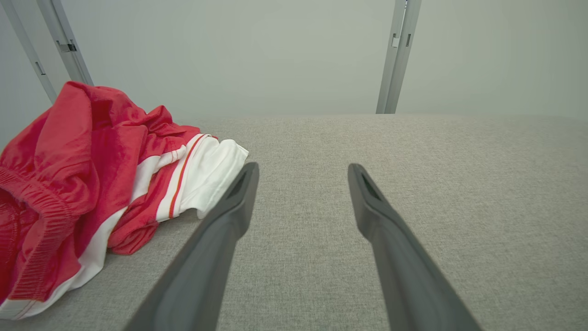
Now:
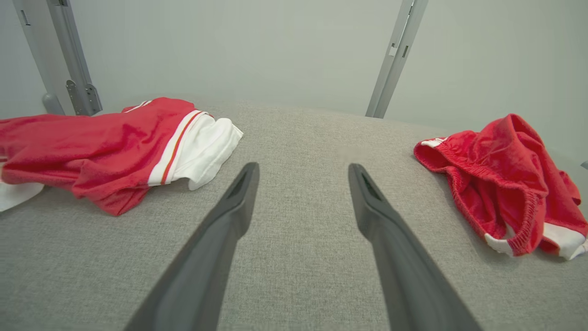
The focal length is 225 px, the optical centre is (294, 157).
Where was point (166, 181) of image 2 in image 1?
[174, 214]
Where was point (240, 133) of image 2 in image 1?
[246, 152]
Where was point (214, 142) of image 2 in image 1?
[219, 166]
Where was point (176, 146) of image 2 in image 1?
[181, 176]
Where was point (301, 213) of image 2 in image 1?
[313, 230]
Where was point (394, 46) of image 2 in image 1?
[395, 36]
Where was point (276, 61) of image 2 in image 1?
[277, 72]
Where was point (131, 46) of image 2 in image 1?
[139, 79]
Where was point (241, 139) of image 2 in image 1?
[247, 158]
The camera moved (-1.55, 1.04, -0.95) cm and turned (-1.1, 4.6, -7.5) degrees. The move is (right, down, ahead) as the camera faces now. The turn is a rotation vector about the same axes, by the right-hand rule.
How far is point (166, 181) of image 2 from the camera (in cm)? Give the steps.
Same point in image 1: (174, 214)
Lens distortion: small
With the camera's turn undone = (174, 214) rotated by (1.1, -4.6, 7.5) degrees = (144, 194)
Shift in x = 144 − 166 = -22 px
Pixels from centre = 144 − 294 = -150 px
Depth = (focal length × move right − pixels from centre × move ahead) ÷ shift = (225 × (-1.55) − (-150) × (-0.95)) ÷ (-22) = (-348.75 − 142.5) ÷ (-22) = -491.25 ÷ (-22) = 22.3 cm
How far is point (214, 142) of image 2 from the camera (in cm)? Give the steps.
Same point in image 1: (219, 166)
Lens distortion: small
With the camera's turn undone = (219, 166) rotated by (1.1, -4.6, 7.5) degrees = (198, 151)
Shift in x = 198 − 214 = -16 px
Pixels from centre = 198 − 294 = -96 px
Depth = (focal length × move right − pixels from centre × move ahead) ÷ shift = (225 × (-1.55) − (-96) × (-0.95)) ÷ (-16) = (-348.75 − 91.2) ÷ (-16) = -439.95 ÷ (-16) = 27.5 cm
